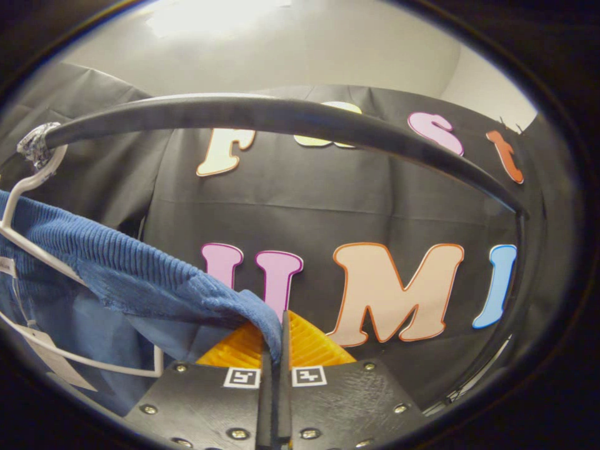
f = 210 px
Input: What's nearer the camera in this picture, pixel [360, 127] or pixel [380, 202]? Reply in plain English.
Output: In the depth comparison of pixel [360, 127] and pixel [380, 202], the closer one is pixel [360, 127].
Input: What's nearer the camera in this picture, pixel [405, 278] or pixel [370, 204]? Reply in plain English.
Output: In the depth comparison of pixel [405, 278] and pixel [370, 204], the closer one is pixel [405, 278].
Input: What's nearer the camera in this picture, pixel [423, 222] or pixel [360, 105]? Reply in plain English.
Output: In the depth comparison of pixel [423, 222] and pixel [360, 105], the closer one is pixel [423, 222].
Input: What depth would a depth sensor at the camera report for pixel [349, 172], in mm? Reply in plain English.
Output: Pixel [349, 172] appears at a camera distance of 516 mm.
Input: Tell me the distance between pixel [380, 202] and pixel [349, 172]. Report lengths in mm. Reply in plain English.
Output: The distance separating pixel [380, 202] and pixel [349, 172] is roughly 125 mm.
